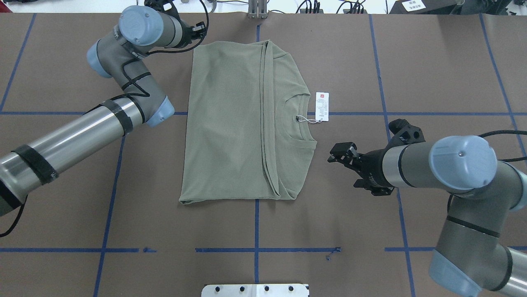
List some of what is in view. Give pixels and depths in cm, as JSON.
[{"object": "white metal mounting plate", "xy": [279, 290], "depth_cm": 70.8}, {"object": "aluminium frame post", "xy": [257, 9], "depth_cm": 99.1}]
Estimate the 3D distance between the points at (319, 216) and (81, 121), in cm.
60.6
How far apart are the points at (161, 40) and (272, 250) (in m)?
0.577
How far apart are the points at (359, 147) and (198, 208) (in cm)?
50.0
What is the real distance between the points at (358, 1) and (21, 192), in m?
1.233
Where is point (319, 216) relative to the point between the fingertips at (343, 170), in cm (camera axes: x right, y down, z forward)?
-4.0, 13.1, 9.4
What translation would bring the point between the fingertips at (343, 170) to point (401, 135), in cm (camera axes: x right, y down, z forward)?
7.5, -8.0, -13.6
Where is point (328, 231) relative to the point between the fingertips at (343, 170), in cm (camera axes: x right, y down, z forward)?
-1.8, 16.9, 8.4
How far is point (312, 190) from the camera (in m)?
0.818
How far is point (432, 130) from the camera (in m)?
0.888
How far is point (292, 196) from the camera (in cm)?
79.5
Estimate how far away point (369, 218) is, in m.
0.789
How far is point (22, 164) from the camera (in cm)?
48.9
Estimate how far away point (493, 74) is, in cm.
96.5
